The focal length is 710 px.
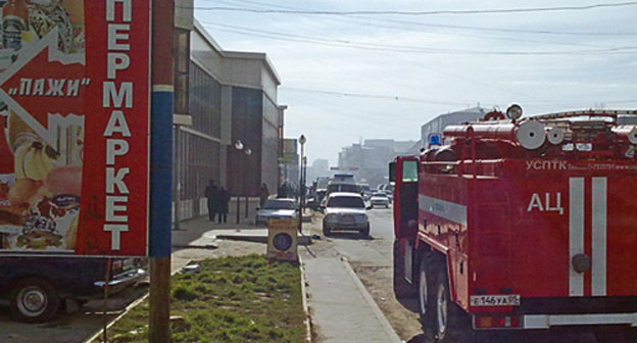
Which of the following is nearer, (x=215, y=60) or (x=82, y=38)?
(x=82, y=38)

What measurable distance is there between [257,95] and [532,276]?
44426 millimetres

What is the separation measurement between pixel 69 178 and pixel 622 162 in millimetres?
6030

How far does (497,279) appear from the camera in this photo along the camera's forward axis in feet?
24.1

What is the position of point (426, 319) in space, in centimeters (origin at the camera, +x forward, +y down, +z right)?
(1007, 209, 153)

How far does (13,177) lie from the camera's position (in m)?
8.55

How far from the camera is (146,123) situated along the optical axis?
22.4ft

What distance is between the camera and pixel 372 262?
19312 mm

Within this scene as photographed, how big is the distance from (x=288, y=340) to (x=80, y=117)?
144 inches

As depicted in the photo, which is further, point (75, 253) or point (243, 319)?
point (243, 319)

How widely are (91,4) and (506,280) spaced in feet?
16.4

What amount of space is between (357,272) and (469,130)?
9199 millimetres

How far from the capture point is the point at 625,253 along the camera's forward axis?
295 inches

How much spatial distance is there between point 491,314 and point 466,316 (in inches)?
27.5

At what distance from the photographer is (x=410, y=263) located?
11.6m

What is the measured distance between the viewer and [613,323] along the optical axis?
7.55 m

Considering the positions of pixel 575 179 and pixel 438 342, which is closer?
pixel 575 179

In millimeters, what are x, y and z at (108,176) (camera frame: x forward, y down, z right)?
(6883, 45, -2032)

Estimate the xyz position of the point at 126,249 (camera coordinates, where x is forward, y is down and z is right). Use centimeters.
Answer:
(692, 76, -187)

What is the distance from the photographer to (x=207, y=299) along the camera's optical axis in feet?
37.6

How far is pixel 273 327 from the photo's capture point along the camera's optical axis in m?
9.57

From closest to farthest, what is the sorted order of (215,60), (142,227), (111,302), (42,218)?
(142,227)
(42,218)
(111,302)
(215,60)

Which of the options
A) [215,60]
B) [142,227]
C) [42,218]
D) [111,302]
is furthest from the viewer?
[215,60]
